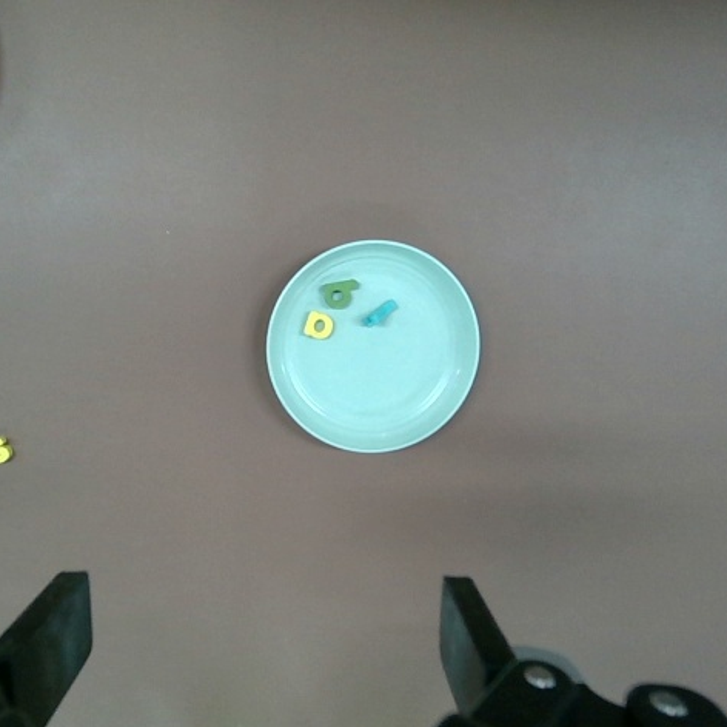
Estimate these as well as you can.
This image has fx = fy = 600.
How far to go forward till I'm level with the blue plate at (x=370, y=388)? I need it in centimetres. Tell me briefly.
About 41.7 cm, forward only.
Please report the left/right offset of the blue plate at (x=370, y=388) from the gripper. I need it in centimetres. Tell me briefly.
From here, 7.3 cm to the right.
